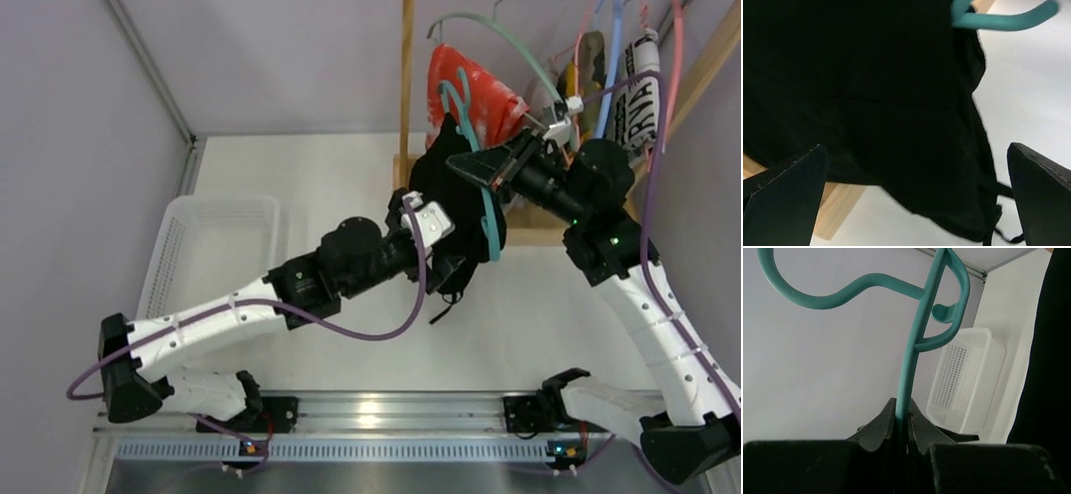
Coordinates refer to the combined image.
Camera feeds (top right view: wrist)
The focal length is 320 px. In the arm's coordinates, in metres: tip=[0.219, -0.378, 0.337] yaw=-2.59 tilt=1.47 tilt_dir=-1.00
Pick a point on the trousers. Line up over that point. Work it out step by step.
Trousers: pixel (846, 78)
Where the gripper would land: (935, 193)
Offset right in the image: about -0.040 m
Offset up in the image: about 0.049 m
Image right, in the arm's axes = (cos(yaw), sin(yaw)) = (cos(-2.59), sin(-2.59)) = (-0.852, -0.524)
Image up, in the arm's axes = (-sin(yaw), cos(yaw)) = (0.524, -0.852)
Move = offset right * image right + offset up * image up = -0.040 * (-0.852, -0.524) + 0.049 * (0.524, -0.852) = (0.060, -0.021) m
New position = tip + move = (0.219, -0.378) + (0.060, -0.021) = (0.279, -0.399) m
Distance to move = sqrt(0.060^2 + (-0.021)^2) = 0.064 m
Lined up to begin with (within 0.02 m)? 0.064 >= 0.02, so no
